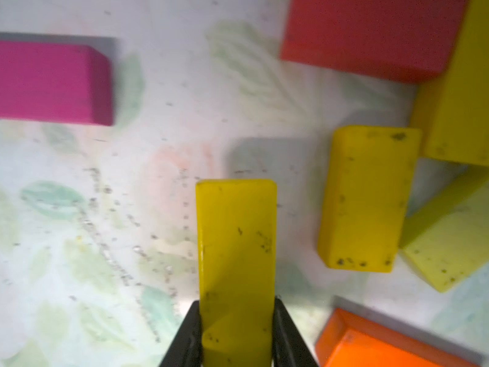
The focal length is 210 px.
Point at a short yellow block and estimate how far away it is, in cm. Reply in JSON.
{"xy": [237, 238], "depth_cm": 7.7}
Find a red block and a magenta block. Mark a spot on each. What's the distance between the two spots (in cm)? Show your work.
Red block: pixel (363, 38), depth: about 7.5 cm
Magenta block: pixel (30, 82), depth: about 8.5 cm
Difference in the image plane: about 13.2 cm
Depth difference = 8.5 - 7.5 = 1.0 cm
Straight-line distance = sqrt(difference in the image plane^2 + depth difference^2) = sqrt(13.2^2 + 1.0^2) = 13.2 cm
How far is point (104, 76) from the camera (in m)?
0.09
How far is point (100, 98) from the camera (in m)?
0.09
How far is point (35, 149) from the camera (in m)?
0.11
